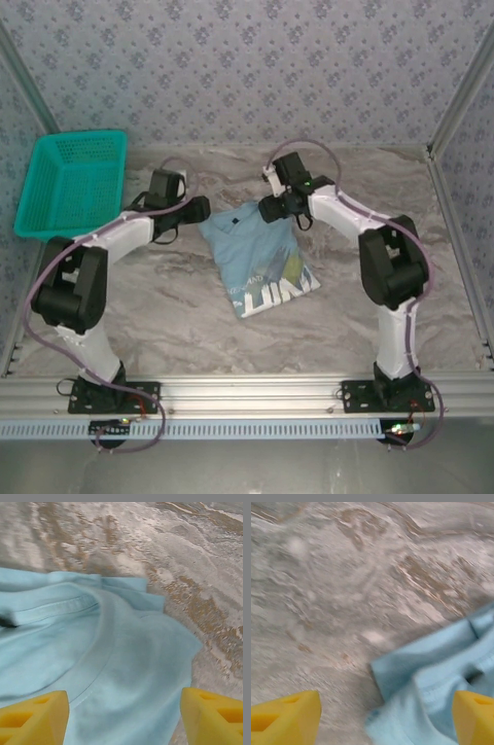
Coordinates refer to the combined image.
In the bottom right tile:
- If the hand keeps moving straight where it points, how far until the fingertips are level with the light blue shirt @ (467, 655)? [inches]
= 3.5
- Should the end effector go left or right so it's aligned with the light blue shirt @ (467, 655)?
= right
